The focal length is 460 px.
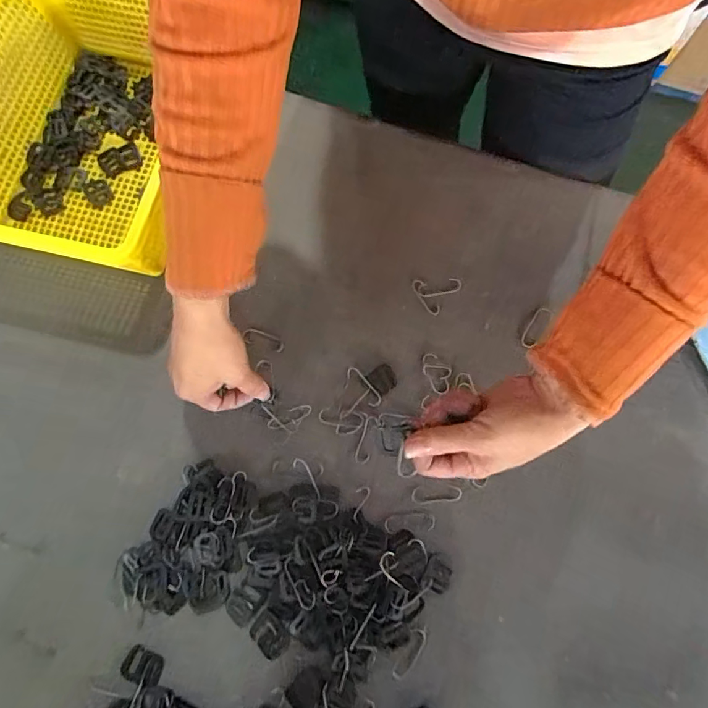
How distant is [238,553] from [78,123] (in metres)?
0.492

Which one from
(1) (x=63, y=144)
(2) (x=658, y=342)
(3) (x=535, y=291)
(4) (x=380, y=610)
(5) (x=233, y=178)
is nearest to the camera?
(2) (x=658, y=342)

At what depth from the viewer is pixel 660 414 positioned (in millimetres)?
429

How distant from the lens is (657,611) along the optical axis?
15.35 inches

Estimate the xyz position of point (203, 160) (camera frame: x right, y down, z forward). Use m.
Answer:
(-0.095, -0.122, 0.289)

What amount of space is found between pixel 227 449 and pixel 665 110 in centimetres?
55.2

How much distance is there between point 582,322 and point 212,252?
0.828ft

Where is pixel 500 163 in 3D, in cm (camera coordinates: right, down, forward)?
(15.6, -20.3, 48.6)

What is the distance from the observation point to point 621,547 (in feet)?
1.325

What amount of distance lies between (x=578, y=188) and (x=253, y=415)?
40.5cm

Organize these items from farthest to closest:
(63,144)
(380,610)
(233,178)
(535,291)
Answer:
(63,144), (535,291), (380,610), (233,178)

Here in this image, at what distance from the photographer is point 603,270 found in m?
0.301

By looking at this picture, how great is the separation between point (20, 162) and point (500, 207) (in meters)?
0.517

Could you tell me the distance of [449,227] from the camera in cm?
47.0

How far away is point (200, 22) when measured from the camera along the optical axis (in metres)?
0.255

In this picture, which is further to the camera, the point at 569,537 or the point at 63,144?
the point at 63,144

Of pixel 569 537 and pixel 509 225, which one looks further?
pixel 509 225

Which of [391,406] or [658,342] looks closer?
[658,342]

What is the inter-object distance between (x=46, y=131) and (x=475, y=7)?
1.525ft

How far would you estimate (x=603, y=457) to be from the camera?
422 mm

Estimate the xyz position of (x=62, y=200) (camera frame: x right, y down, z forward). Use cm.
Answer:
(-31.2, -16.5, 49.1)

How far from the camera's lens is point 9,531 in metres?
0.415

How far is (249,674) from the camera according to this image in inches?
15.13
